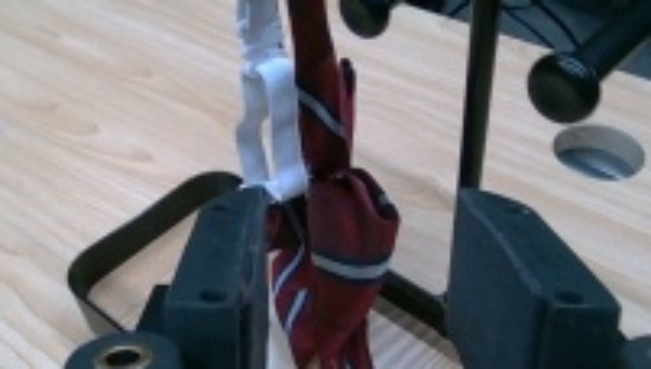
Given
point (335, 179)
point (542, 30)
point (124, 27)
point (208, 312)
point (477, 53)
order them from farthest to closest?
point (542, 30), point (124, 27), point (335, 179), point (477, 53), point (208, 312)

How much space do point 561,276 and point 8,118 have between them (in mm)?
441

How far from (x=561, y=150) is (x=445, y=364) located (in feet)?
0.619

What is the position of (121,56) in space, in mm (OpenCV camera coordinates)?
(-145, -90, 500)

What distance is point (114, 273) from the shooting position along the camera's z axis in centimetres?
33.3

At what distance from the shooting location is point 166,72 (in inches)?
18.94

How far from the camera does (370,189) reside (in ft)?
0.673

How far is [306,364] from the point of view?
288mm

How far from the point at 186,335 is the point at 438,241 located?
0.292m

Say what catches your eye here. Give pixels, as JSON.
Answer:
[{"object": "tie", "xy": [331, 237]}]

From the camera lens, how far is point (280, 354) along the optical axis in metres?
0.295

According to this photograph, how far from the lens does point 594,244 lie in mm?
351

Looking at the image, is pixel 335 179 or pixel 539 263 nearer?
pixel 539 263

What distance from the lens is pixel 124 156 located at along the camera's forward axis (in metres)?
0.415

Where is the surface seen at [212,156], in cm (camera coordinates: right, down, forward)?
(-6.7, -1.6, 41.2)

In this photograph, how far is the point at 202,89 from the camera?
18.34 inches

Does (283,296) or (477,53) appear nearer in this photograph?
(477,53)

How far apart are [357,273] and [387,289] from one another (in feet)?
0.397
